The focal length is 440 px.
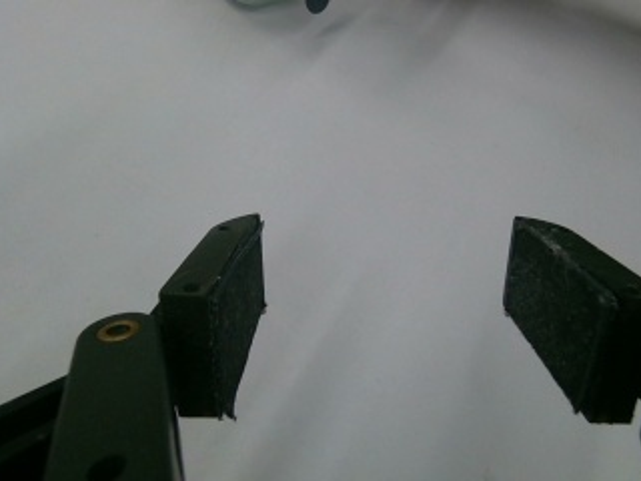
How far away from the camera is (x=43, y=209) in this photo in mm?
194

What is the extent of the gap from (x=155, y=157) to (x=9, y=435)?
0.169 meters

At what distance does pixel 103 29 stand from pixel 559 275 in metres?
0.270

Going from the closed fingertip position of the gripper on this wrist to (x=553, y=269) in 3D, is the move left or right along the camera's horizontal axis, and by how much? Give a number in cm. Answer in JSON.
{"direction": "right", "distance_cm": 3.1}

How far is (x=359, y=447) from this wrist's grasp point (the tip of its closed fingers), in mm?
88

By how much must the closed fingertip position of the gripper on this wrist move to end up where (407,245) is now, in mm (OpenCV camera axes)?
(26, -4, 94)

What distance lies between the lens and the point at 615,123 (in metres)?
0.264

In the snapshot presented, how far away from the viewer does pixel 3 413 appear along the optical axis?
0.063m

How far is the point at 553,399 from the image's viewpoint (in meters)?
0.179

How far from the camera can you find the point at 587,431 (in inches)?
6.86

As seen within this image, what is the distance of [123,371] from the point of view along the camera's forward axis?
6.2cm

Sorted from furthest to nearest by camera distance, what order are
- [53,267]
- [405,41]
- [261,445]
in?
[405,41] → [53,267] → [261,445]

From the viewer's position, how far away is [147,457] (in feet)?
0.162

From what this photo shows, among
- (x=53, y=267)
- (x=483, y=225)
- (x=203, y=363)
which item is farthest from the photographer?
(x=483, y=225)

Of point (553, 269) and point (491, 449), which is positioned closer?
point (553, 269)

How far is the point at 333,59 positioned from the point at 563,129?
0.481 ft

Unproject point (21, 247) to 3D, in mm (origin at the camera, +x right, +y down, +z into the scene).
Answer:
(-124, 3, 185)

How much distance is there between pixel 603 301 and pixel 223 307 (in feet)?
0.212

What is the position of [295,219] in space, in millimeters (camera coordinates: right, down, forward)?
(-11, -10, 206)

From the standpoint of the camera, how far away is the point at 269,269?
0.631ft

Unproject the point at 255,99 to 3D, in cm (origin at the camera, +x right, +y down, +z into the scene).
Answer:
(-3.5, -7.7, 23.8)

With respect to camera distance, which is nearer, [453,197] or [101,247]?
[101,247]

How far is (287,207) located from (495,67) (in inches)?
6.91

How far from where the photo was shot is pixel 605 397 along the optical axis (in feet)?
0.241

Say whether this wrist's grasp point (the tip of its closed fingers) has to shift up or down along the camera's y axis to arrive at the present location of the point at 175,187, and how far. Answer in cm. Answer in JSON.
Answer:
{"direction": "up", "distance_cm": 3.1}

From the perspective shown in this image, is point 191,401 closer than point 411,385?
Yes

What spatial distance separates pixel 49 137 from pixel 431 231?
19.0cm
